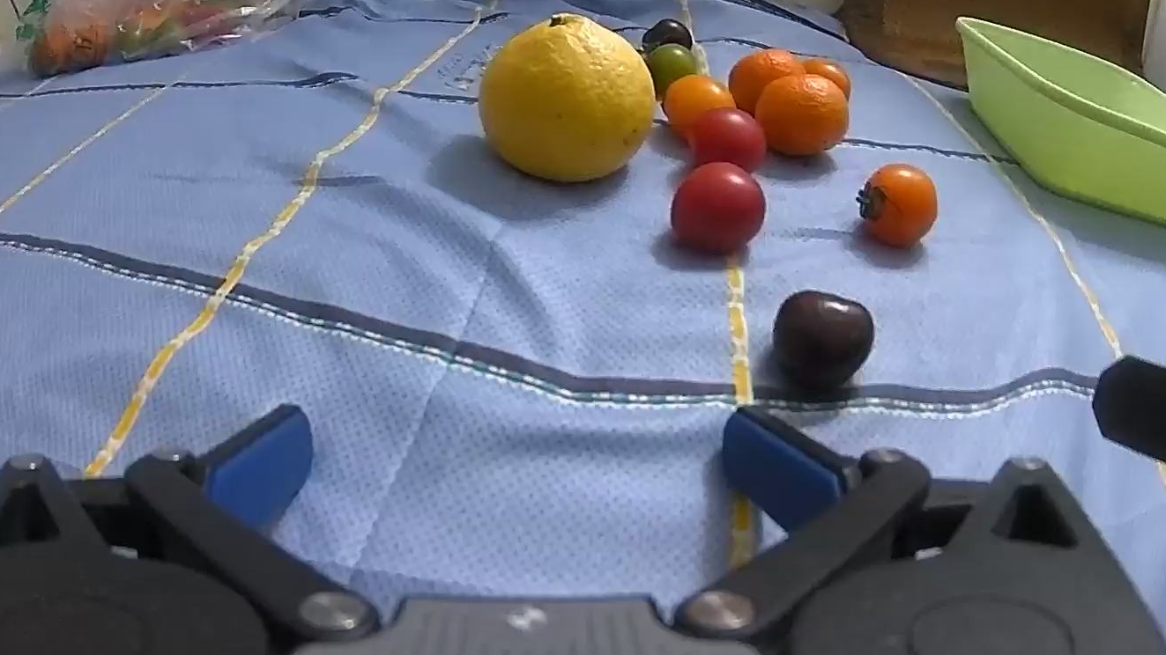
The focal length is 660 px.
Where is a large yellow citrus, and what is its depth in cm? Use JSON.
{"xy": [566, 92], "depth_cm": 22.1}
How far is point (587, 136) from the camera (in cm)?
22.7
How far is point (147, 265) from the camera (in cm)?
20.4
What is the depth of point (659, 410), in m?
0.160
